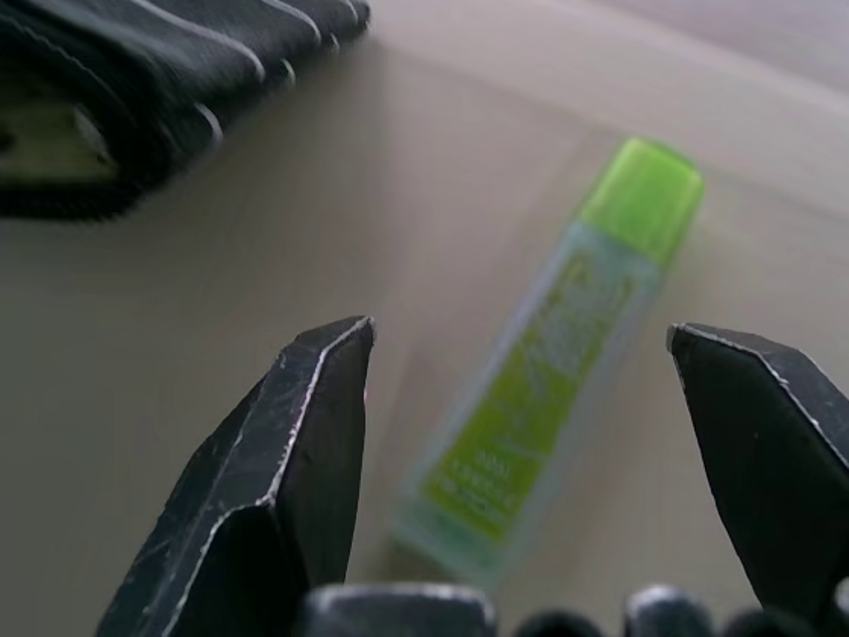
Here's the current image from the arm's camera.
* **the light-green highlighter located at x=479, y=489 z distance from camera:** 4.1 in
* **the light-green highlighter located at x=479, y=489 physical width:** 0.9 in
